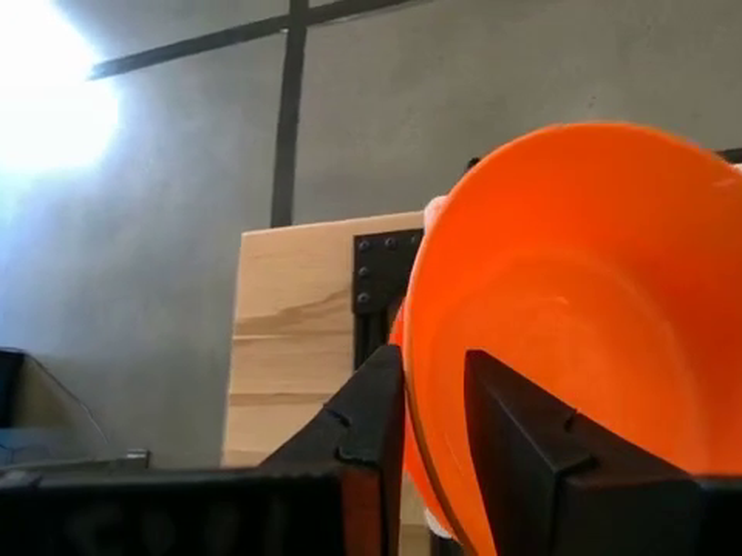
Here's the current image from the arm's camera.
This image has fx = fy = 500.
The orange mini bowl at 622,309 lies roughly 3.0 inches from the fingertips.
